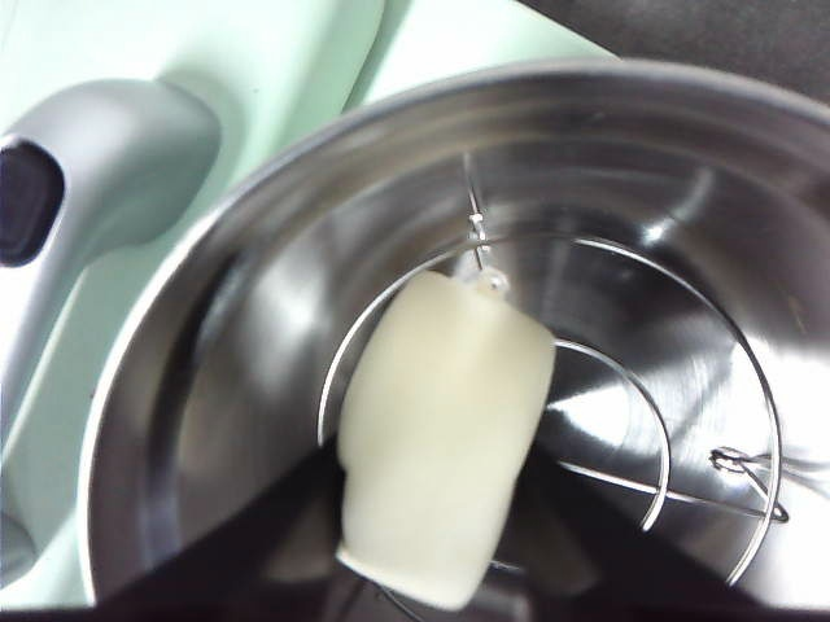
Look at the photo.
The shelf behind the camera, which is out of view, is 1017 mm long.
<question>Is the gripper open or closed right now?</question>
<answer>It is closed around a pale, cream-coloured item.</answer>
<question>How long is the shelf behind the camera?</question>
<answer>1017 mm</answer>
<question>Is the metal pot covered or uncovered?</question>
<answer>It is uncovered, so you can see right inside.</answer>
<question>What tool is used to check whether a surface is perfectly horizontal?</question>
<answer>A spirit level</answer>
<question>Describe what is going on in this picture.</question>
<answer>A gripper with dark fingers is holding a pale, cream-coloured object over a shiny metal pot. A round wire rack sits inside the pot, and a grey handle-like part and pale green surfaces are visible to the left.</answer>
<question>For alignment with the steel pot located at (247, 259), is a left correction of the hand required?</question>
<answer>Yes.</answer>
